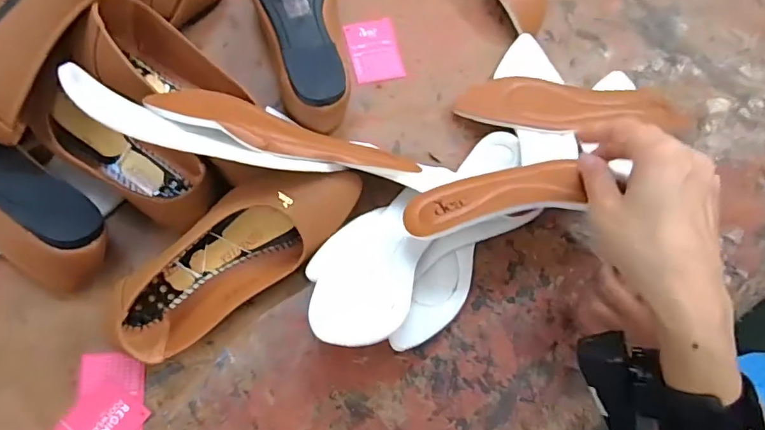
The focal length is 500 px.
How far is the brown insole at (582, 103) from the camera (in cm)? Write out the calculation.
Edges: (458, 98), (686, 118)
Real span across the view ≈ 23.1 cm
Apparent span = √((686 − 458)² + (118 − 98)²) = 229 px
Depth = focal length × real span / apparent span = 500 × 23.1 / 229 = 50.4 cm
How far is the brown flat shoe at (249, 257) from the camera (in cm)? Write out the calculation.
Edges: (115, 345), (354, 173)
Real span across the view ≈ 25.6 cm
Apparent span = √((354 − 115)² + (345 − 173)²) = 294 px
Depth = focal length × real span / apparent span = 500 × 25.6 / 294 = 43.5 cm
